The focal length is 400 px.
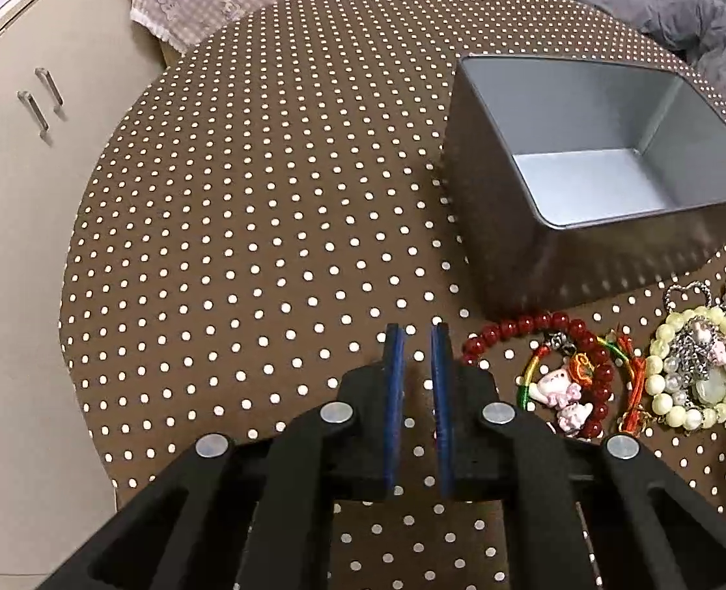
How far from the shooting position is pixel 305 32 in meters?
0.274

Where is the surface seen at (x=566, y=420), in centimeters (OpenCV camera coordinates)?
(7.5, 5.0, 13.4)

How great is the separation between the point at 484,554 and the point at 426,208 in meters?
0.155

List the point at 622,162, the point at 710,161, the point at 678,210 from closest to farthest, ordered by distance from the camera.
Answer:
the point at 678,210, the point at 710,161, the point at 622,162

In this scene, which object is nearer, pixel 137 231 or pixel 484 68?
pixel 484 68

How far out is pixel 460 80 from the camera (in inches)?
5.56

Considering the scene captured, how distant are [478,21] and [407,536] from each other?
37.3cm

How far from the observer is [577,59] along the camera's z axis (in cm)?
14.7

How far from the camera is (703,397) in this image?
0.412ft

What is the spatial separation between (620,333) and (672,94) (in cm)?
14.4

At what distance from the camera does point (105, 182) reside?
20.7 cm

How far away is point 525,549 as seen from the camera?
4.4cm

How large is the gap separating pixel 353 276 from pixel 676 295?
0.540ft

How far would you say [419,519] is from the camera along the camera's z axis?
0.129m

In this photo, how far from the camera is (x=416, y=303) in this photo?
16.8 cm

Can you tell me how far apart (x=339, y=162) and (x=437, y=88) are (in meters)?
0.094

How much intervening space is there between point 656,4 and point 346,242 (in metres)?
1.326

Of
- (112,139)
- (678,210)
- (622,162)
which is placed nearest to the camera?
(678,210)

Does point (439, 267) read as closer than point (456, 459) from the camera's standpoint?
No

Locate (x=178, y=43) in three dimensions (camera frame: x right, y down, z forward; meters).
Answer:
(-0.517, -0.630, 0.833)

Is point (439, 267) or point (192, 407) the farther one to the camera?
point (439, 267)

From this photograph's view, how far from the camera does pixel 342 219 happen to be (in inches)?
7.38

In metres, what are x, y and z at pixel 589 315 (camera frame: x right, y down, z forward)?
(0.101, 0.012, 0.161)
